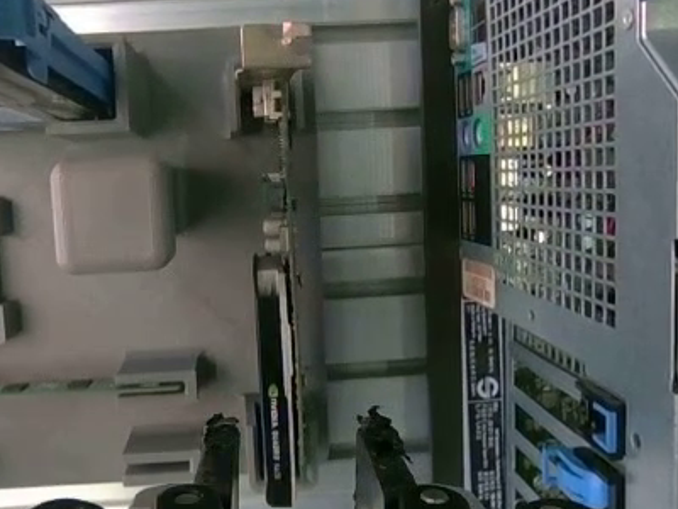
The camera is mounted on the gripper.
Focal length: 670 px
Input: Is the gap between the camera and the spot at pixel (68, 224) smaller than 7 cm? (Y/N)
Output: N
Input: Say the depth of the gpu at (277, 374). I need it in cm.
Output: 23.7 cm
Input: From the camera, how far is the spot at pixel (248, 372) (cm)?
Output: 31.3 cm
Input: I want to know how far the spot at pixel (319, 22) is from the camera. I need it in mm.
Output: 305 mm
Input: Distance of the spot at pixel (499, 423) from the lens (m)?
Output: 0.319 m
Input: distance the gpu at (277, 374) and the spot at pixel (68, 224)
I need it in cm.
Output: 10.2 cm
